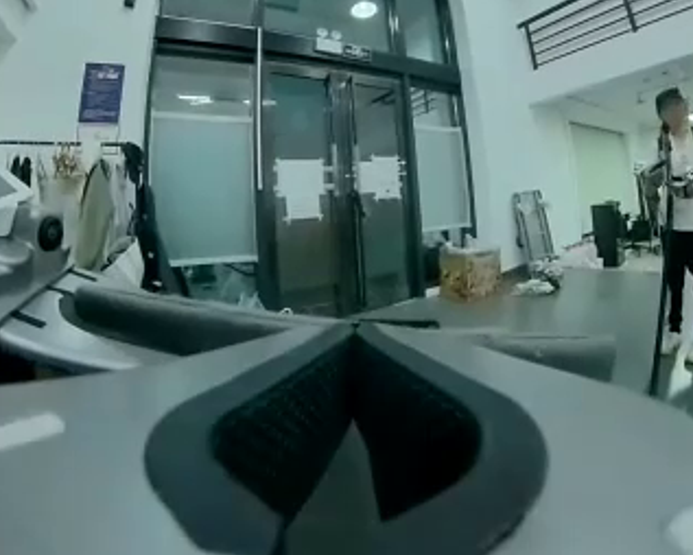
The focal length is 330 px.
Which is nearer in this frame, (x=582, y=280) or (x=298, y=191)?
(x=298, y=191)

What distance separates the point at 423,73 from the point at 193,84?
100.83 inches

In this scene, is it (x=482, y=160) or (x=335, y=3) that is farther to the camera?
(x=482, y=160)

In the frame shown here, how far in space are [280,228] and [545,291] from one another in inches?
108.32

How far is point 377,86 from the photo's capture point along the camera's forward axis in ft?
10.203

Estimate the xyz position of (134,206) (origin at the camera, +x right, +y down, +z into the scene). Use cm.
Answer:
(-141.2, -38.5, 198.5)

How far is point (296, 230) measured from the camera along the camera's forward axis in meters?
3.027

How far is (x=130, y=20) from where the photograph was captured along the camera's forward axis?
172.8 cm

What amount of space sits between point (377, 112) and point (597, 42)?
9.992 feet

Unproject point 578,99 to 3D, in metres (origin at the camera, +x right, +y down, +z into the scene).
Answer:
(3.486, -2.394, 3.716)

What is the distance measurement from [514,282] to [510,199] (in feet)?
3.425

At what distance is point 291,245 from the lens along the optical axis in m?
3.035

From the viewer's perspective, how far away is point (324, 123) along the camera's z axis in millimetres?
2939

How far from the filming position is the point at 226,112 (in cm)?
254.8

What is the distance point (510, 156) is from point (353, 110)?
7.208ft

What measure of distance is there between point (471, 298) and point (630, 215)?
5.423 metres

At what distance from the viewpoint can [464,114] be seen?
11.902ft

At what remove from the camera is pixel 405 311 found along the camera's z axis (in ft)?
10.942

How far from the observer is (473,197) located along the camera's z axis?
3.868 meters

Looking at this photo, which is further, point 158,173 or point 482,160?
point 482,160

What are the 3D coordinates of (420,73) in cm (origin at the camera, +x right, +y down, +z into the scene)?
(87.4, -232.9, 325.4)
